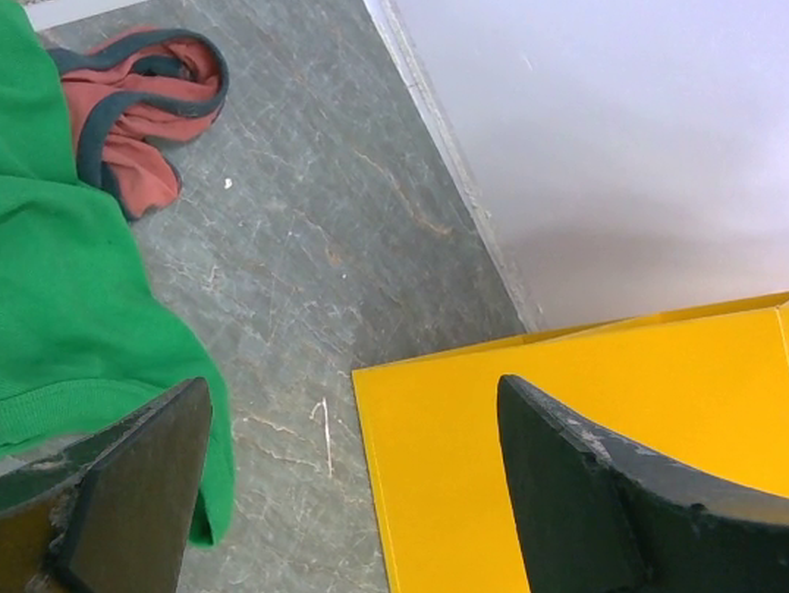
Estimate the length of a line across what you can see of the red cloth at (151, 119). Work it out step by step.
Real size ≈ 12.8 cm
Edges: (131, 32), (171, 203)
Size in the image = √((171 - 131)² + (203 - 32)²) = 176 px
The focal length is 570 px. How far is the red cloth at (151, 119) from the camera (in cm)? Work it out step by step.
Depth = focal length × real size / size in the image = 570 × 12.8 / 176 = 41.5 cm
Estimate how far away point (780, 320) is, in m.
0.32
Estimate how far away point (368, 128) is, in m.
0.63
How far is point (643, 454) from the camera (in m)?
0.09
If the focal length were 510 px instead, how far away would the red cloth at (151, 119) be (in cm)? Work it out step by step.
Depth = focal length × real size / size in the image = 510 × 12.8 / 176 = 37.1 cm
